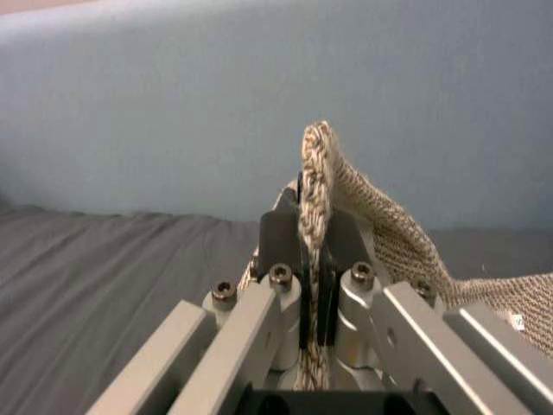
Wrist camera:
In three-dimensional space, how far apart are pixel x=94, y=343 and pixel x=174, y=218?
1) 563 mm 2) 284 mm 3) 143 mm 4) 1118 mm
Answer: 2
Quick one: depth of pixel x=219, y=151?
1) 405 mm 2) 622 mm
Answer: 2
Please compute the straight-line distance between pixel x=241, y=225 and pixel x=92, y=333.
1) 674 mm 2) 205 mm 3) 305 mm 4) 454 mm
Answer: 3
